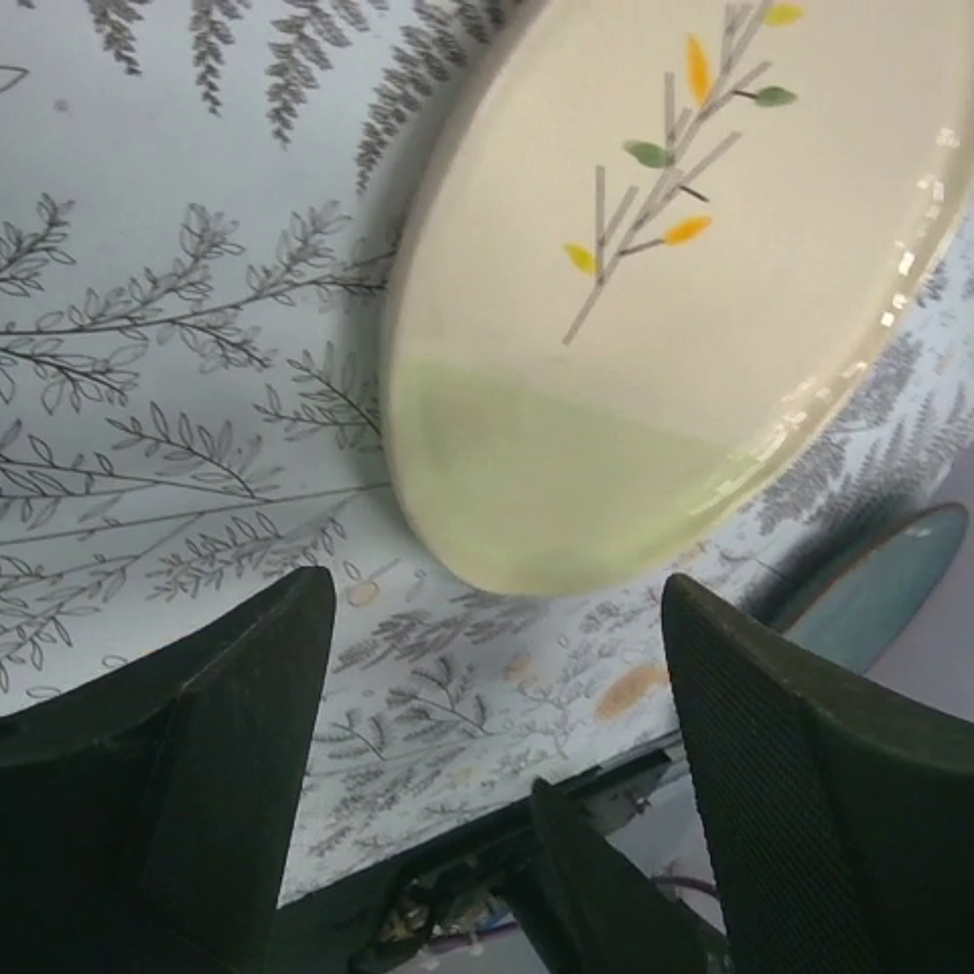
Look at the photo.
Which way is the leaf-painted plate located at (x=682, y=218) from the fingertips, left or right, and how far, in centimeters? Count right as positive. 4.5
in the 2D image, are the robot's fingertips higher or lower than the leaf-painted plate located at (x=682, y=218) lower
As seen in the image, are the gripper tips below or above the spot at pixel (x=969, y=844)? above
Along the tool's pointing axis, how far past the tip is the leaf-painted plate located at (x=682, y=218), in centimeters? 9.2
